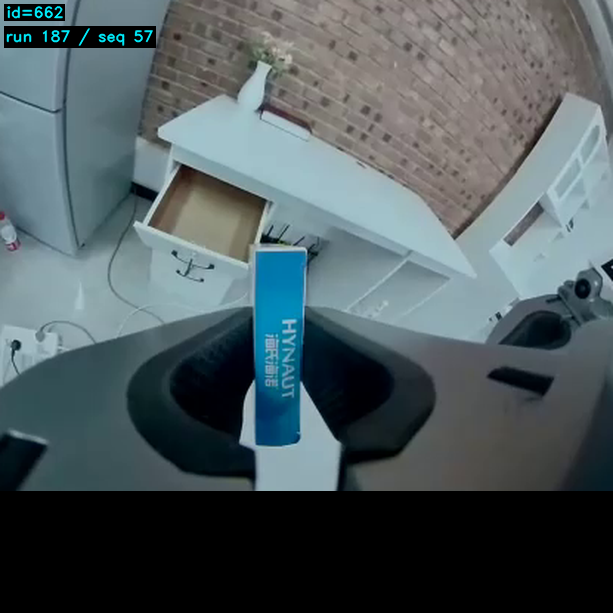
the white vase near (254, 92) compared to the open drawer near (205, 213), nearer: The open drawer.
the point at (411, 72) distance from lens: 880 millimetres.
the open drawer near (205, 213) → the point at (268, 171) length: 265 millimetres.
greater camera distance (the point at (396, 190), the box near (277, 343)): The point at (396, 190).
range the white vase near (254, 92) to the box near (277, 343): 1002 millimetres.
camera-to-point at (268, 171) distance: 568 millimetres.
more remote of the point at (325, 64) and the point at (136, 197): The point at (136, 197).
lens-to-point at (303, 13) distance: 659 millimetres.
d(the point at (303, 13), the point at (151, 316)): 1513 millimetres.
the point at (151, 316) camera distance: 856 millimetres.
